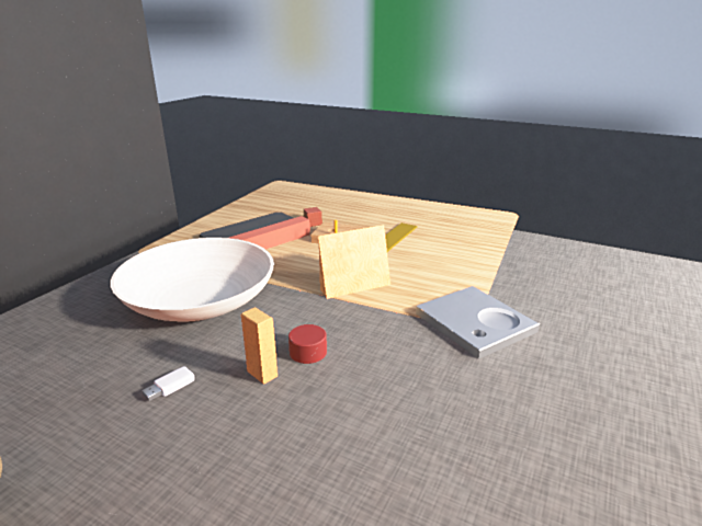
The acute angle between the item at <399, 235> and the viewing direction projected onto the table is 30 degrees.
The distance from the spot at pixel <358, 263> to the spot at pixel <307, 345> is 6 inches.
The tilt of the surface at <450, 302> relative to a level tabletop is 0 degrees.
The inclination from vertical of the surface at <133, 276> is 37 degrees.
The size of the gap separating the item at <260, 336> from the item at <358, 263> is 5 inches.
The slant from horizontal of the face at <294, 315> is 0 degrees.
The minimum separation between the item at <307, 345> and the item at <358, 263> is 3 inches.
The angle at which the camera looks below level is 26 degrees.
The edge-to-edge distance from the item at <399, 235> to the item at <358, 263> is 3 inches.
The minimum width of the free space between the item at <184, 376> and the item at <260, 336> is 2 inches.
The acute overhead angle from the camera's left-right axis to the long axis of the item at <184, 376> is 46 degrees.
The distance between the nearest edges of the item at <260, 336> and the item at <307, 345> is 1 inch.
